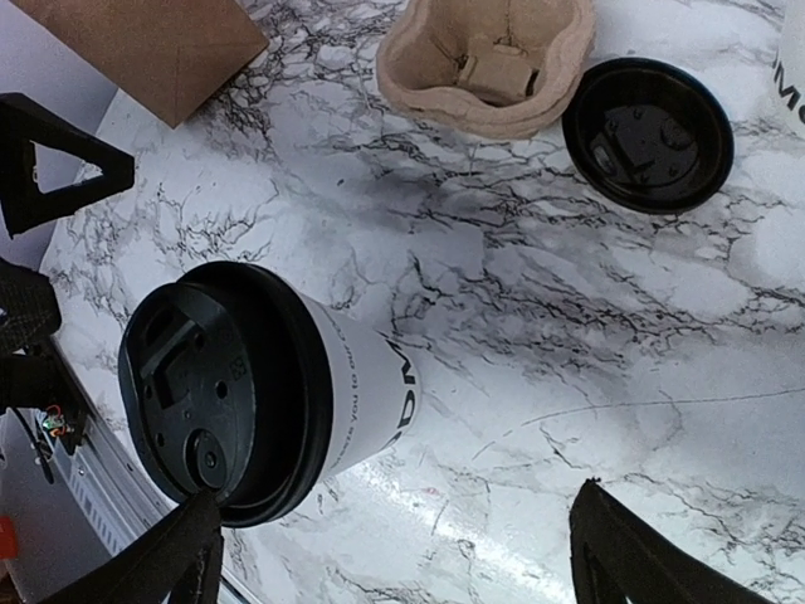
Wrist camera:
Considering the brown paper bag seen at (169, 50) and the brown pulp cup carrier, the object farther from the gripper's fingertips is the brown paper bag.
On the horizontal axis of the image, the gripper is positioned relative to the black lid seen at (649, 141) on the left.
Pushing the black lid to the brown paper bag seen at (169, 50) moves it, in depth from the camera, farther
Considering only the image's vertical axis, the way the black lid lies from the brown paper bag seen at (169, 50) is down.
